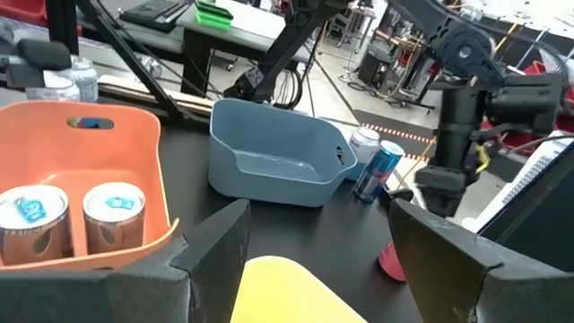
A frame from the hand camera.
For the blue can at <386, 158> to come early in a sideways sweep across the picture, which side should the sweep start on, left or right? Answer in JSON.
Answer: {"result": "right"}
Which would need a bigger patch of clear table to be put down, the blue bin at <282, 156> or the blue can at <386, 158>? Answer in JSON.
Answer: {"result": "the blue bin"}
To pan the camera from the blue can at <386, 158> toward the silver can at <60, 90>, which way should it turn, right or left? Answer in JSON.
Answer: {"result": "left"}
